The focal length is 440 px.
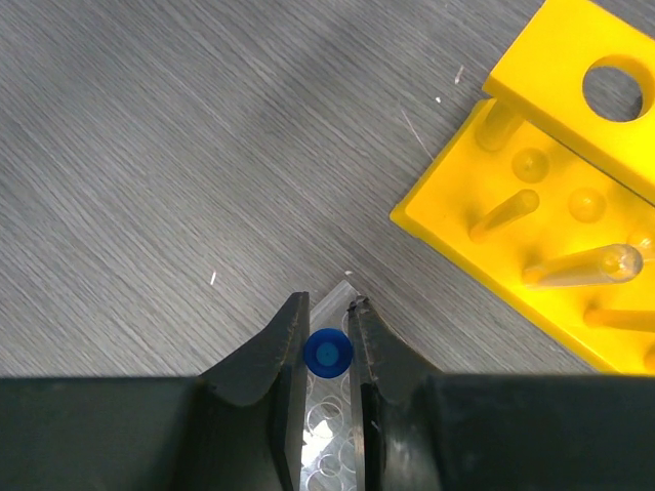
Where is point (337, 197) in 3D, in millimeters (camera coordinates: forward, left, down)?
(230, -5, -25)

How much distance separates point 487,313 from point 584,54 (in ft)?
0.400

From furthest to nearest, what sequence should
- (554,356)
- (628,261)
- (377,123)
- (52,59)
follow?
(52,59) → (377,123) → (554,356) → (628,261)

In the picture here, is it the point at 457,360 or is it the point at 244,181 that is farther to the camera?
the point at 244,181

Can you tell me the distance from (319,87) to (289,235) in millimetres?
81

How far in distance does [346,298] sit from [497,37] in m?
0.160

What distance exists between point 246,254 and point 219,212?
0.088ft

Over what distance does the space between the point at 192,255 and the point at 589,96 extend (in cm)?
22.2

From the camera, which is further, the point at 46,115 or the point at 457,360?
the point at 46,115

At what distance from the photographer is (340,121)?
23.5 cm

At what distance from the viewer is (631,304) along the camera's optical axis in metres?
0.196

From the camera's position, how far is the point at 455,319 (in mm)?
216

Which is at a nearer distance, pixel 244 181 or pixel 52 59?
pixel 244 181

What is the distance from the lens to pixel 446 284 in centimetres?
21.9

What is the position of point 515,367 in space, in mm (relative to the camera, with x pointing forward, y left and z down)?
(211, -91, 59)

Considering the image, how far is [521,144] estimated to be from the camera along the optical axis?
0.689 ft

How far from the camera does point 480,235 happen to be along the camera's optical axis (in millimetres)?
197

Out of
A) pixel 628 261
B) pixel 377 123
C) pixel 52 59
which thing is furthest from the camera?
pixel 52 59

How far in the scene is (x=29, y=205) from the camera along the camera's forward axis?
0.245 metres

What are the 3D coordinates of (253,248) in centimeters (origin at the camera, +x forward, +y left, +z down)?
(23.0, 3.8, 0.2)

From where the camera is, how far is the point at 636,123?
5.21 inches

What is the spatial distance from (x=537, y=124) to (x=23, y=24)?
28.7 cm

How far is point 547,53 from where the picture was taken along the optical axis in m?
0.137
